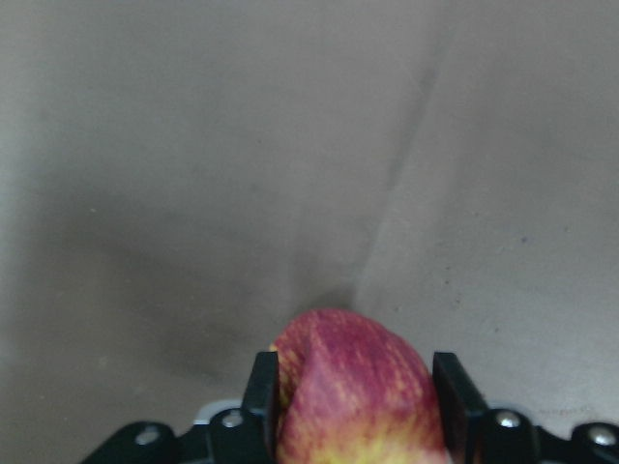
Q: Could you figure out which of the point at [448, 418] and the point at [539, 326] is farther away?
[a] the point at [539, 326]
[b] the point at [448, 418]
A: a
Q: what depth is the point at [251, 274] at
[a] 34.2 centimeters
[b] 24.2 centimeters
[c] 17.2 centimeters
A: c
Q: Need depth of the point at [105, 48] from the camera.
[a] 30.5 centimeters
[b] 15.7 centimeters
A: b
Q: distance camera the point at [152, 132]
[a] 16.2 centimeters
[b] 35.6 centimeters
[c] 172.3 centimeters
[d] 78.3 centimeters
A: a
Q: How long would a straight line from the point at [448, 418] to the point at [539, 326] be?
[a] 4.2 centimeters
[b] 7.6 centimeters
A: b
Q: depth of the point at [232, 277]
[a] 17.1 centimeters
[b] 29.2 centimeters
A: a
Q: Looking at this photo, what's the depth of the point at [573, 177]?
[a] 17.8 centimeters
[b] 31.4 centimeters
A: a
